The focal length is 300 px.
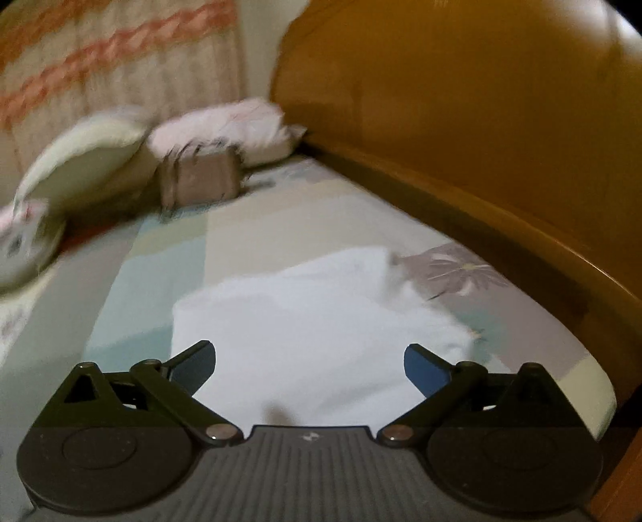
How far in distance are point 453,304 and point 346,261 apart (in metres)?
0.11

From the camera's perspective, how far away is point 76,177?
1.829ft

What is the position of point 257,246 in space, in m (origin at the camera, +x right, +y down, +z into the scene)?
(-0.077, -0.040, 0.431)

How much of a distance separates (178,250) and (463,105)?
48.2 cm

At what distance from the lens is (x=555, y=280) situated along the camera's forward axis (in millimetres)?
227

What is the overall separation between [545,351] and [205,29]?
271.0 centimetres

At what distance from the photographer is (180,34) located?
5.340 ft

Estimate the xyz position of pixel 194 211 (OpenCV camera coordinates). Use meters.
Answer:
(-0.258, -0.140, 0.621)

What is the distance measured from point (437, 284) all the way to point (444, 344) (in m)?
0.13

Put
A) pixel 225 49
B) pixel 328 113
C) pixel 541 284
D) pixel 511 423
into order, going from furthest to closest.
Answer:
pixel 225 49, pixel 328 113, pixel 541 284, pixel 511 423

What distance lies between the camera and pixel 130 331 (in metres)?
0.31

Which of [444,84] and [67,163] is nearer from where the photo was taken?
[444,84]

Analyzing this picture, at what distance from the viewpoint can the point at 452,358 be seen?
0.16 metres

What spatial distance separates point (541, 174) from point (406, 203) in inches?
9.55

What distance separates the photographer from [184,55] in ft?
5.73

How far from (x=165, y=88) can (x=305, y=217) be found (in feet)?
7.39

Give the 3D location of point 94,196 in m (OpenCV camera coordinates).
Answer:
(-0.618, -0.223, 0.669)

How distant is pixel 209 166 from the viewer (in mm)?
615

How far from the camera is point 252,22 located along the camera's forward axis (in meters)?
1.80

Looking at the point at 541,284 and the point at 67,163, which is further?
the point at 67,163

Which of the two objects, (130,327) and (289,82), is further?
(289,82)

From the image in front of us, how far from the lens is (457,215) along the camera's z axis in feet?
1.14

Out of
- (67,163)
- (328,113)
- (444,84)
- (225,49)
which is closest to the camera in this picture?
(444,84)
